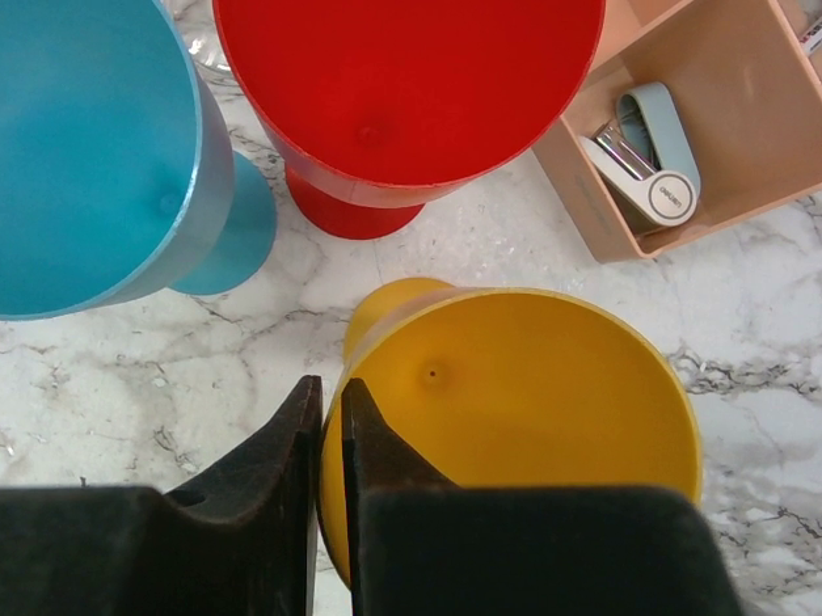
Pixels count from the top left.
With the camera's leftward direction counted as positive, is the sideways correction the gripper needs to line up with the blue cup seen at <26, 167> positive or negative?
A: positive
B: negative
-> A
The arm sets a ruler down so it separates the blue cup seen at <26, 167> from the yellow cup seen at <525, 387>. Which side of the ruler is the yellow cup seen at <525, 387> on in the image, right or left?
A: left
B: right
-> B
